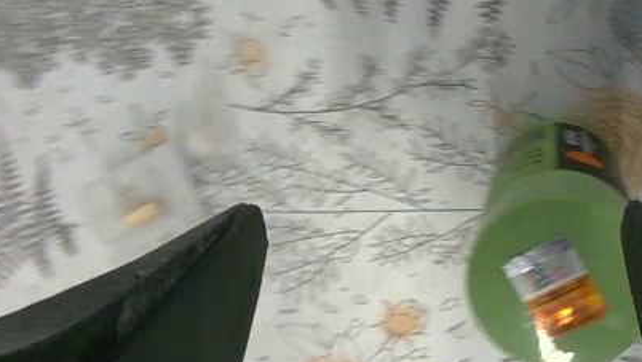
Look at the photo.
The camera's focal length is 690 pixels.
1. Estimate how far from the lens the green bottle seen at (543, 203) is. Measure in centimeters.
16.8 cm.
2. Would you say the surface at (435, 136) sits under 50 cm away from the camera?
Yes.
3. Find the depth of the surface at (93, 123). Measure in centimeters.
33.1 cm.
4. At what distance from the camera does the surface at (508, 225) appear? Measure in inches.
6.8 in.
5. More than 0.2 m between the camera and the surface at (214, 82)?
Yes.
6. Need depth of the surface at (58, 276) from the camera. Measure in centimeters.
36.0 cm.
